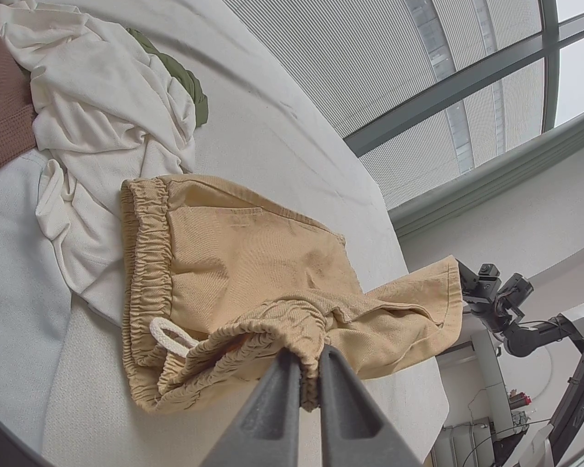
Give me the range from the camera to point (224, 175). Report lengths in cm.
31.2
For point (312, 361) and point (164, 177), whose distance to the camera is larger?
point (164, 177)
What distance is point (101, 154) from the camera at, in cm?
14.3
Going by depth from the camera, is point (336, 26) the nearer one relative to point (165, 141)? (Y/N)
N
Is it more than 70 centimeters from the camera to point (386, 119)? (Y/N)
Y
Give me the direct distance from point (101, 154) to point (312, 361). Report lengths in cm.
19.1
